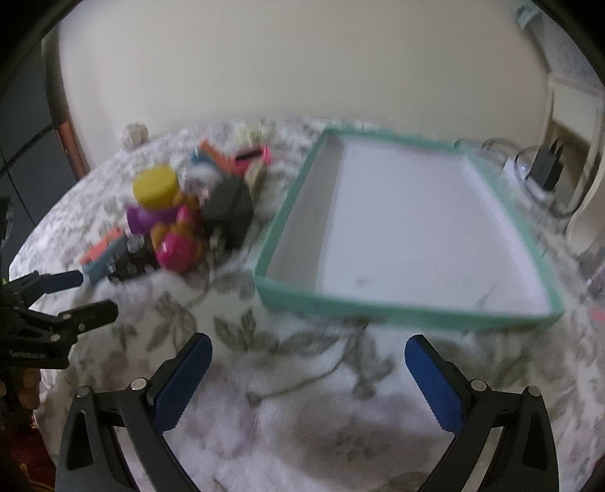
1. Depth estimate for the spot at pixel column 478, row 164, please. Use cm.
23 centimeters
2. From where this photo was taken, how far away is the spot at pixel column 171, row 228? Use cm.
16 centimeters
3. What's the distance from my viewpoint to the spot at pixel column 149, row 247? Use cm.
16 centimeters
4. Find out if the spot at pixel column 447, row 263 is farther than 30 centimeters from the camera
No
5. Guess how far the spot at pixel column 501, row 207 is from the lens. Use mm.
186 millimeters
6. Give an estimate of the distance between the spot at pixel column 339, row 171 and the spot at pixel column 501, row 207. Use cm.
20 centimeters
